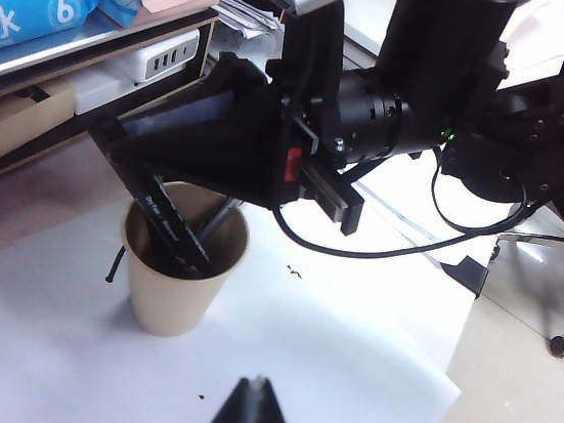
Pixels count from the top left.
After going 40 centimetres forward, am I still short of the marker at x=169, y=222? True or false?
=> false
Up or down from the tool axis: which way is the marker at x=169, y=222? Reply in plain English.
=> Go down.
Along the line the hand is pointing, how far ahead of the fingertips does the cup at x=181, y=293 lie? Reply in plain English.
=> Approximately 15.1 centimetres.
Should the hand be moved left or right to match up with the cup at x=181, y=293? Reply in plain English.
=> Should be left.
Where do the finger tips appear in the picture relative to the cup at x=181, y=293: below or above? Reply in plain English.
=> In the picture, the finger tips are below the cup at x=181, y=293.
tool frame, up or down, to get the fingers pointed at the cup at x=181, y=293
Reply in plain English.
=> Move down.
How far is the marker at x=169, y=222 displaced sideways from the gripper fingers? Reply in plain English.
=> 6.6 centimetres left or so.
